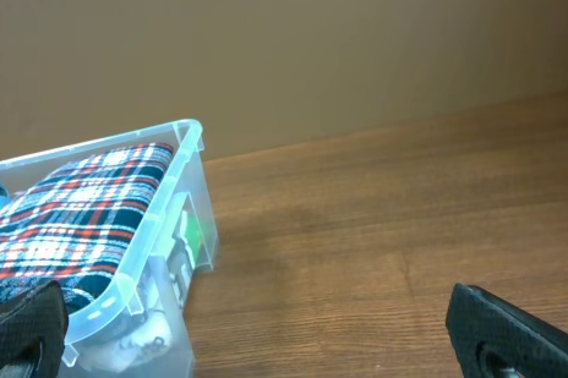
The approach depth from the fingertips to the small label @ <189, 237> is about 21.1cm.
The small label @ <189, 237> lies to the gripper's left.
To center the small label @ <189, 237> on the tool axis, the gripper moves 6.9cm left and 13.6cm down.
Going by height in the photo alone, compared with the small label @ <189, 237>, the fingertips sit lower.
